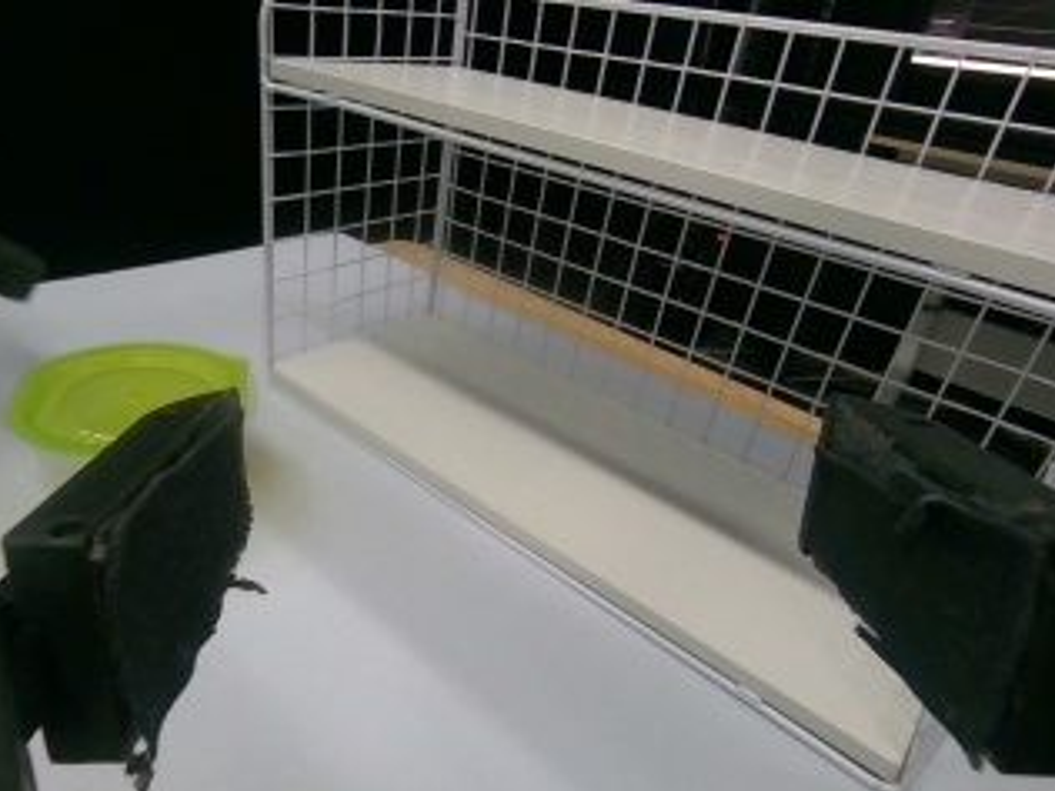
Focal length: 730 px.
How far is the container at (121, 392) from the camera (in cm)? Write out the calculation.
Real size ≈ 10.8 cm
Opposite edges: (8, 426), (234, 354)
Apparent size = √((234 − 8)² + (426 − 354)²) = 237 px
Depth = focal length × real size ÷ apparent size = 730 × 10.8 ÷ 237 = 33.3 cm
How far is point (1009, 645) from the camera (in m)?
0.06
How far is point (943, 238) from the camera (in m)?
0.21
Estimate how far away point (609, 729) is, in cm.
28.4
